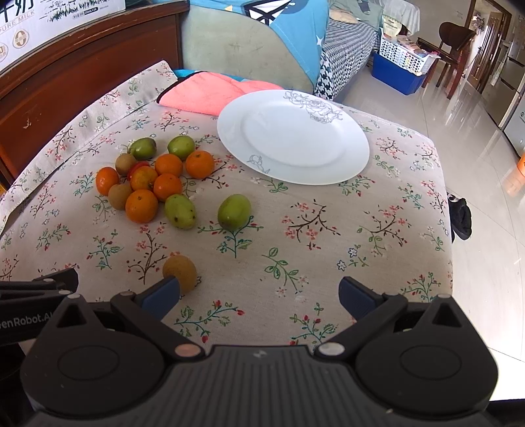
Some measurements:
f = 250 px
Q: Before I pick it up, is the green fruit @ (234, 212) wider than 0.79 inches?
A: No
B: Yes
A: B
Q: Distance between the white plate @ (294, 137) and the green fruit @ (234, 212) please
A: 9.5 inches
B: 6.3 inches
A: B
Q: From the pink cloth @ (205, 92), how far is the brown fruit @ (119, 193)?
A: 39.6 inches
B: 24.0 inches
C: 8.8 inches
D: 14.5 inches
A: C
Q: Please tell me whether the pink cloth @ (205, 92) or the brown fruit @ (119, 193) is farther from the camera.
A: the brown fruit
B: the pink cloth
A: B
